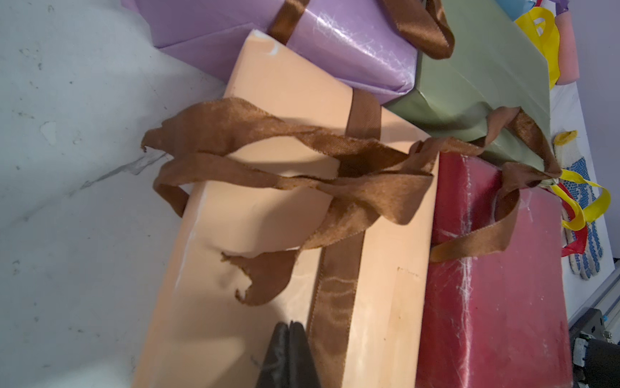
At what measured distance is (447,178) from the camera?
0.497 feet

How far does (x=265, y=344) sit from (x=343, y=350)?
3.7cm

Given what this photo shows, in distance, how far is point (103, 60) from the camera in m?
0.127

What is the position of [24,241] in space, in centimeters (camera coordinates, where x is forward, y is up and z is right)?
(10.3, -2.1, -13.4)

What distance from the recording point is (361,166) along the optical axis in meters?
0.118

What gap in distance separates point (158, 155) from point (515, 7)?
314mm

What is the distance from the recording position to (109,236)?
119 mm

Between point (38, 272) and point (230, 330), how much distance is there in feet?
0.332

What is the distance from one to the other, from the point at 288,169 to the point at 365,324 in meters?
0.076

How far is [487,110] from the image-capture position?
18.8cm

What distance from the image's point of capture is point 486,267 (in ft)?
0.480

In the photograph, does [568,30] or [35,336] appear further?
[568,30]

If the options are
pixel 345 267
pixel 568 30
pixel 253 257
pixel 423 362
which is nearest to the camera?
pixel 253 257

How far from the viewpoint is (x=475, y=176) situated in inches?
5.91

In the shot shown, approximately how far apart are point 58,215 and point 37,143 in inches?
1.36

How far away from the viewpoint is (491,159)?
0.200 m

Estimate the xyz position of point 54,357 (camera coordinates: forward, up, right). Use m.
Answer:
(0.104, -0.072, -0.120)

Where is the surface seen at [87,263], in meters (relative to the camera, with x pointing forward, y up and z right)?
(0.114, -0.033, -0.112)

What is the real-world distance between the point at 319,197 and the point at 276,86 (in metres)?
0.049

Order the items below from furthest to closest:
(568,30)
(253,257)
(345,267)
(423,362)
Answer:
(568,30) → (423,362) → (345,267) → (253,257)

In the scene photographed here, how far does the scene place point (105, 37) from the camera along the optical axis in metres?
0.128

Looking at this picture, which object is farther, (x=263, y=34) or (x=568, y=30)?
(x=568, y=30)

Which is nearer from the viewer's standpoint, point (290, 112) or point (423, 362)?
point (290, 112)
